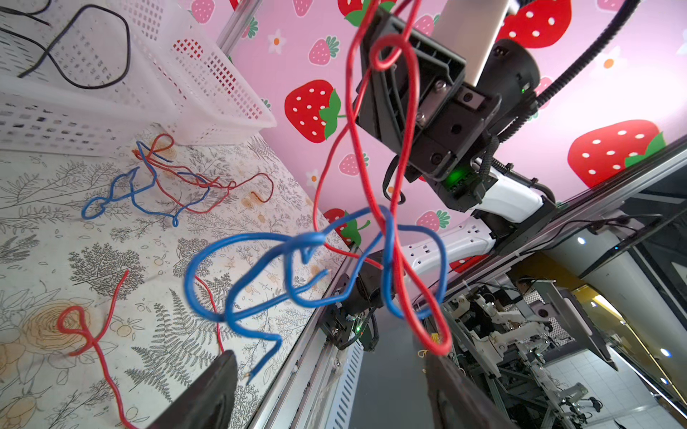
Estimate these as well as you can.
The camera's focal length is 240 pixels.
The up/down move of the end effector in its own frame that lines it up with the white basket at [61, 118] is 2.8 in up.
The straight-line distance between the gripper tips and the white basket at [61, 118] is 12.5 in.
